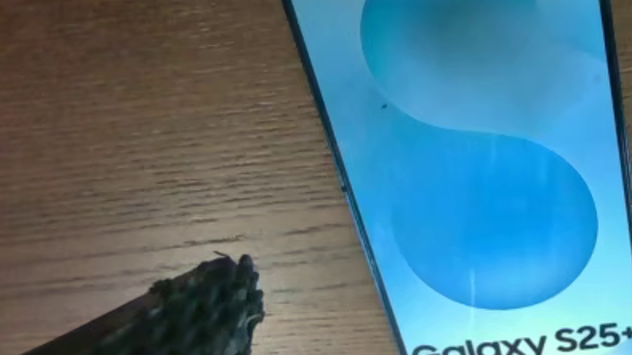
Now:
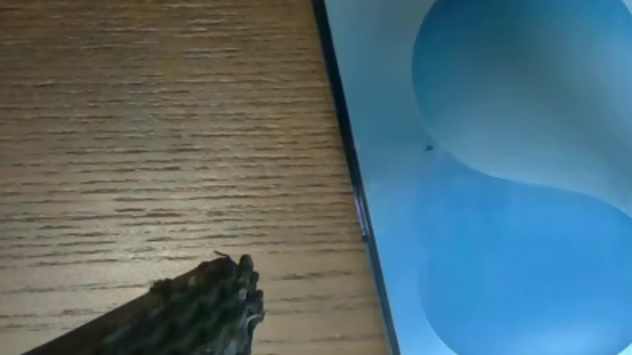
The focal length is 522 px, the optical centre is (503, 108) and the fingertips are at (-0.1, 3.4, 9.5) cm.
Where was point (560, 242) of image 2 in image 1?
[503, 180]
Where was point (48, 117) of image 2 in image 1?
[102, 110]
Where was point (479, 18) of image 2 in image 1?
out of view
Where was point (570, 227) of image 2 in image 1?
[509, 167]
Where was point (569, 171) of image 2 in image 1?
[500, 118]
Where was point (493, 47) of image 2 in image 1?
[423, 19]
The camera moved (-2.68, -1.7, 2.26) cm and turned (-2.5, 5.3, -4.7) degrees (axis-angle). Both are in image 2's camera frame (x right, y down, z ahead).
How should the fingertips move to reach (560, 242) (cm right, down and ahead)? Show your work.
Same point in image 1: (503, 180)
Lens distortion: small
With the camera's turn undone = (503, 180) rotated by (2.5, -5.3, 4.7) degrees = (450, 155)
Shift in x = 450 - 560 = -110 px
Pixels from centre = 450 - 503 = -53 px
Depth = (focal length · move right - pixels from centre · move ahead) / shift = (522 · (-2.68) - (-53) · 2.26) / (-110) = (-1398.96 - (-119.78)) / (-110) = -1279.18 / (-110) = 11.6 cm
Right of the camera = (x - centre x) · depth / focal length = (560 - 503) · 11.6 / 522 = 1.3 cm
Down from the camera = (y - centre y) · depth / focal length = (242 - 108) · 11.6 / 522 = 3.0 cm
From the fingertips = (right, down, depth) - fingertips = (1.3, 3.0, 11.6) - (-0.1, 3.4, 9.5) = (1.4, -0.4, 2.1) cm
Between the fingers? no
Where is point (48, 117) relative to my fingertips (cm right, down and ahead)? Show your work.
Same point in image 1: (102, 110)
Lens distortion: small
With the camera's turn undone = (102, 110) rotated by (2.5, -5.3, 4.7) degrees = (20, 49)
Shift in y = 49 - 117 = -68 px
Pixels from centre = 49 - 108 = -59 px
Depth = (focal length · move down - pixels from centre · move ahead) / shift = (522 · (-1.7) - (-59) · 2.26) / (-68) = (-887.4 - (-133.34)) / (-68) = -754.06 / (-68) = 11.1 cm
Right of the camera = (x - centre x) · depth / focal length = (48 - 503) · 11.1 / 522 = -9.7 cm
Down from the camera = (y - centre y) · depth / focal length = (117 - 108) · 11.1 / 522 = 0.2 cm
From the fingertips = (right, down, depth) - fingertips = (-9.7, 0.2, 11.1) - (-0.1, 3.4, 9.5) = (-9.6, -3.2, 1.6) cm
Between the fingers? no
